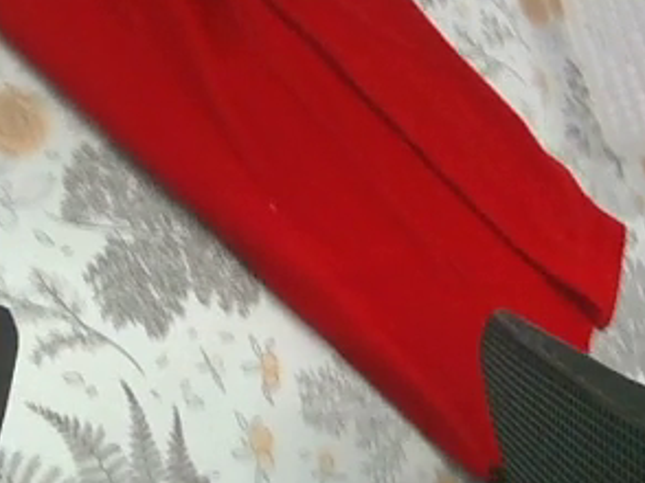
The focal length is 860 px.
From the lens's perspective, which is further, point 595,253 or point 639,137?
point 639,137

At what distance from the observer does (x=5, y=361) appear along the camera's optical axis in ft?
0.470

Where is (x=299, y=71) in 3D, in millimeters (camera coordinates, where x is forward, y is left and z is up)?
(466, 13, 92)

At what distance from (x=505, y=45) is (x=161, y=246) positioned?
13.83 inches

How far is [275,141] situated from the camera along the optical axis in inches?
17.46

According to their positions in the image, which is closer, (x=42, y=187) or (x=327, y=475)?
(x=42, y=187)

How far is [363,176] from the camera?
1.586 ft

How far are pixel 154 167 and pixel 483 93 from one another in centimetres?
26.5

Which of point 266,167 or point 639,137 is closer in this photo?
point 266,167

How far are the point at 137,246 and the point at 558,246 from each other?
1.034ft

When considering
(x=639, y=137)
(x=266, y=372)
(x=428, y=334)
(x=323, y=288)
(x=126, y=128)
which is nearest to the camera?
(x=126, y=128)

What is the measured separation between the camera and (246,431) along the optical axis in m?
0.399

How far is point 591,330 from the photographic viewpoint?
0.606 m

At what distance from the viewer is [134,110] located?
0.383 metres

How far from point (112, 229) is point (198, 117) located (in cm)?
7.3

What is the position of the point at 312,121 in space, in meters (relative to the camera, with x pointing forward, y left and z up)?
(0.465, 0.006, 0.065)

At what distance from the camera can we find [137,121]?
0.383m

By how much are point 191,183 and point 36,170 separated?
75 millimetres

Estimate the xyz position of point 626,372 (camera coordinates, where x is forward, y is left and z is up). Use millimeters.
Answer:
(645, -219, -94)

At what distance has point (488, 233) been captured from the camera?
0.553 metres

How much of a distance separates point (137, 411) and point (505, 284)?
0.275 meters

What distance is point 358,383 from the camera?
1.493ft

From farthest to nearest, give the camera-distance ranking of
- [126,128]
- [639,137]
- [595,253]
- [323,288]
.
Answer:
[639,137] → [595,253] → [323,288] → [126,128]
